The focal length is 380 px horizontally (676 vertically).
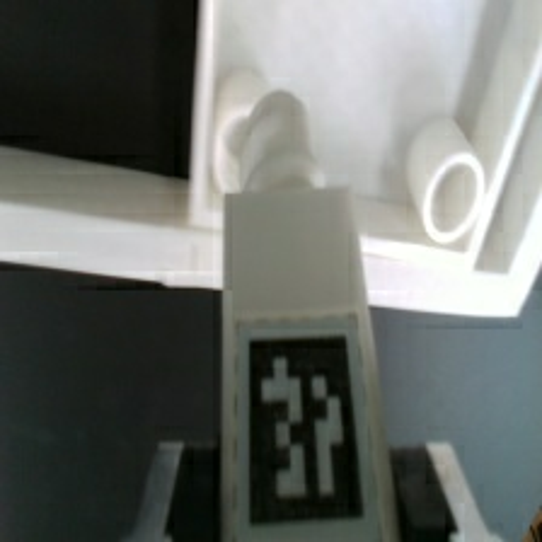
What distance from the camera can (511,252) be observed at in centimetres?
23.1

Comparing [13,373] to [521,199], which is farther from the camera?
[13,373]

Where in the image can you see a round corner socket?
(248,127)

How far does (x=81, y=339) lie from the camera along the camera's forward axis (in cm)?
25.2

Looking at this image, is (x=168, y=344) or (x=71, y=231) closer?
(x=71, y=231)

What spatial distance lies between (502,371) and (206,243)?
25.0 cm

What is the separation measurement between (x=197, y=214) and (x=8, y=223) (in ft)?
0.294

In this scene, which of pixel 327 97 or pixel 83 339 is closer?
pixel 327 97

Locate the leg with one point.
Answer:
[296,315]

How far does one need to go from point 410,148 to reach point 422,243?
33 mm

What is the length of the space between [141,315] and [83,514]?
134 millimetres

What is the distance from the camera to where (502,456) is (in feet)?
1.147

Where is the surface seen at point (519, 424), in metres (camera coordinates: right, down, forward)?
(0.214, 0.078, 0.336)

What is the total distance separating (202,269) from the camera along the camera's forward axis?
0.207 metres

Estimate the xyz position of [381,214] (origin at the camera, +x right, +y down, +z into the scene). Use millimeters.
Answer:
(64, -18, 229)

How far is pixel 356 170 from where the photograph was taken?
228mm

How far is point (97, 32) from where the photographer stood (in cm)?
18.9

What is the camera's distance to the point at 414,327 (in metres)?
0.282

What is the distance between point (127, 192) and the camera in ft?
0.670
